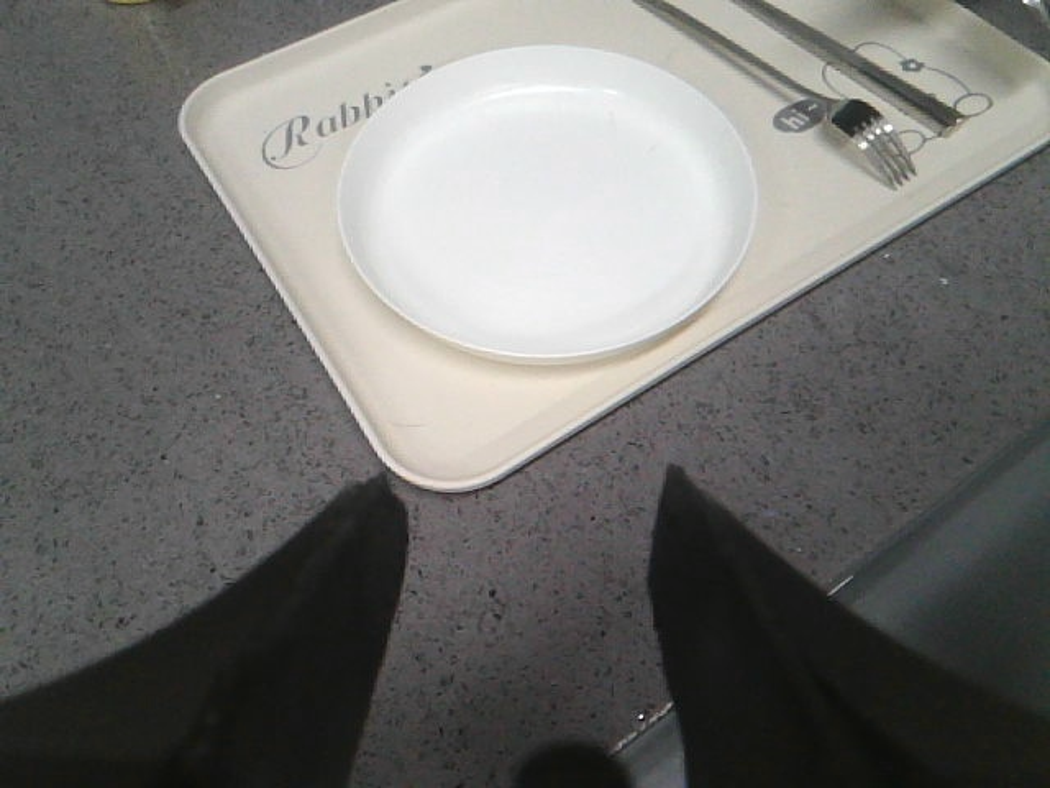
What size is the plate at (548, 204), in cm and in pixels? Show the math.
True size ~ 18.2 cm
Opposite edges: (338, 204), (755, 204)
Apparent size = 755 - 338 = 417 px
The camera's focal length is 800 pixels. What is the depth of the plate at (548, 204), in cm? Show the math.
Depth = focal length * true size / apparent size = 800 * 18.2 / 417 = 34.9 cm
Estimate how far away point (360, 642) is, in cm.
10.4
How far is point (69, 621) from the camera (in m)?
0.28
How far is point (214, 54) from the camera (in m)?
0.44
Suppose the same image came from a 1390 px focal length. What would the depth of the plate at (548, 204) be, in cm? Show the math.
Depth = focal length * true size / apparent size = 1390 * 18.2 / 417 = 60.7 cm
